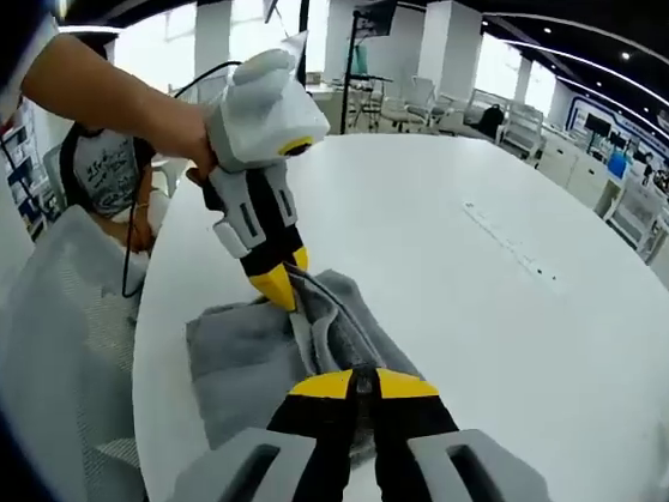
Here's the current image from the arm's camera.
How far does the surface at <249, 219> lie from the point of view of this shot? Report lengths in millimeters. roughly 191 mm
what is distance of the surface at <411, 249> to the camera
Report lengths in millimeters. roughly 354 mm
The surface at <447, 96>: less than 6000 mm from camera? Write 1 for yes and 0 for no. 1
Which of the surface at <155, 189> and the surface at <546, 230> is the camera farther from? the surface at <155, 189>
How far into the scene is the surface at <236, 120>, counting from the camera? Report lengths in millimeters. roughly 143 mm
For this image, determine the depth of the surface at <344, 113>. Report lengths in millimeters. roughly 1837 mm
Distance, the surface at <411, 249> to the surface at <236, 120>? Report lengths in millimeters. roughly 287 mm
how far the surface at <155, 189> from the surface at <546, 230>
Report lengths in millimeters. roughly 1303 mm
